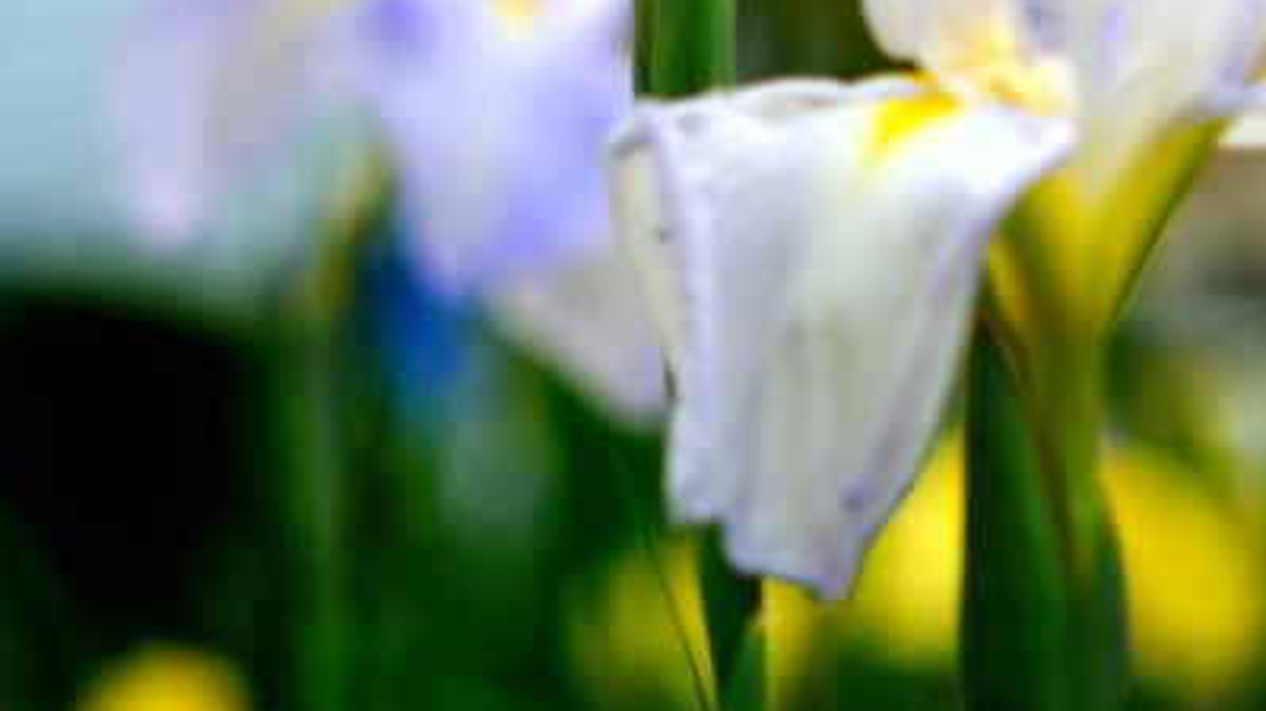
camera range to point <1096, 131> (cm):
61.6
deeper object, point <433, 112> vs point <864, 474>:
point <433, 112>
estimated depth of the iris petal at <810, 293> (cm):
55.8
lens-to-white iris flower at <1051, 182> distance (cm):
61.6
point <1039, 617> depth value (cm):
59.2
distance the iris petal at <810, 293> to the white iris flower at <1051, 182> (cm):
7.4
